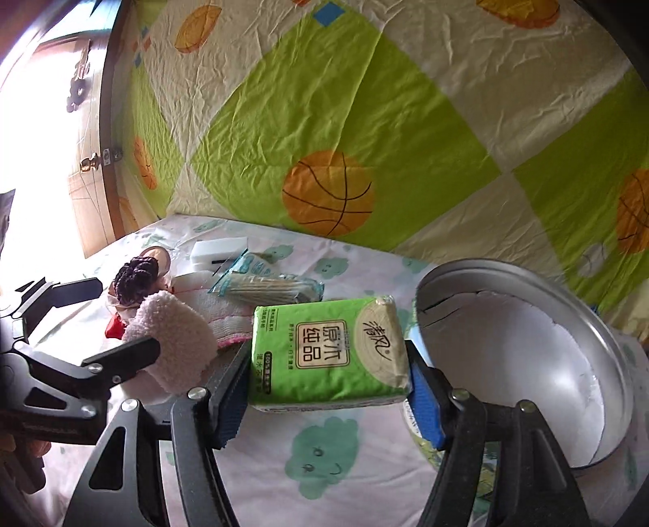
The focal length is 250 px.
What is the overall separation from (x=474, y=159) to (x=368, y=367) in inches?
11.70

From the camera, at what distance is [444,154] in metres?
0.261

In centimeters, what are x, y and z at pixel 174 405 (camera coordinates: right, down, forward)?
(-5.0, 4.2, 6.2)

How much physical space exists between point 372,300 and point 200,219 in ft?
1.716

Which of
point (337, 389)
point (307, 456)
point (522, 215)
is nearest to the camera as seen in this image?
point (337, 389)

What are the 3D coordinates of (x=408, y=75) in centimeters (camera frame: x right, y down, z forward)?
(9.9, -25.0, 21.7)

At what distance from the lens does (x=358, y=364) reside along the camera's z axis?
0.095m

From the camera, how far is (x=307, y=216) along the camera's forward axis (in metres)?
0.401

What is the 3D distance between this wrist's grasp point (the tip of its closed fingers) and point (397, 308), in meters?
0.172

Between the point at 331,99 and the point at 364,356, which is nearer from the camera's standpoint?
the point at 364,356

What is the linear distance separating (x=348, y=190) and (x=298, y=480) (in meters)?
0.343

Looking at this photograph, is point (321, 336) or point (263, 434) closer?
point (321, 336)

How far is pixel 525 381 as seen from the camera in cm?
17.4

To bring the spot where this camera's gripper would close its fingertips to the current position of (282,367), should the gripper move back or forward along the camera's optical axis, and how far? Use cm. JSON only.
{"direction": "back", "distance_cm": 3.4}

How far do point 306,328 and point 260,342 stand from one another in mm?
21

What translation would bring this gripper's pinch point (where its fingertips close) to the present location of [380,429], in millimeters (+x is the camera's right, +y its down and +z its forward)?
(38, 75, 29)

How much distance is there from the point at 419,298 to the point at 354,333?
0.121m

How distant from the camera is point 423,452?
0.445 ft

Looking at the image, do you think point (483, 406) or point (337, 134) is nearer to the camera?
point (483, 406)

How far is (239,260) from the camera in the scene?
27.6 cm

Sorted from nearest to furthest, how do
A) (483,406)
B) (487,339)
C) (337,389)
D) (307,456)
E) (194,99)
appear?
(483,406) → (337,389) → (307,456) → (487,339) → (194,99)

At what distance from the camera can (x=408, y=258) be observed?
14.82 inches

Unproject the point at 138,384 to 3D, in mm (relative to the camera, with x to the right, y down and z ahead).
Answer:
(-170, 95, 161)

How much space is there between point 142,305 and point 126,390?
0.088 metres

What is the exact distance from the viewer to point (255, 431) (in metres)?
0.150

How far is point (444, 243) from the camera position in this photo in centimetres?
34.8

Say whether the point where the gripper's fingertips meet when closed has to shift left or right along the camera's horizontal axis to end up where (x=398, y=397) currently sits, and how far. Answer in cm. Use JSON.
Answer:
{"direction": "right", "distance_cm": 2.8}
